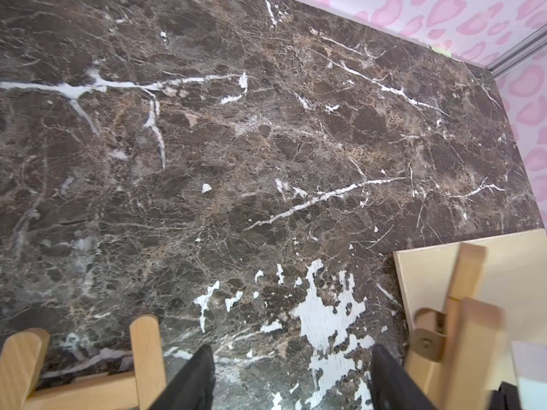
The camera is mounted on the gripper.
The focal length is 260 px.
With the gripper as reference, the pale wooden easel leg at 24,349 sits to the left.
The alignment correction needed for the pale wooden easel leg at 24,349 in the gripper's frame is 0.168 m to the left and 0.058 m down.
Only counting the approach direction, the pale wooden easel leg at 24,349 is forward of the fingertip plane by 0.045 m.
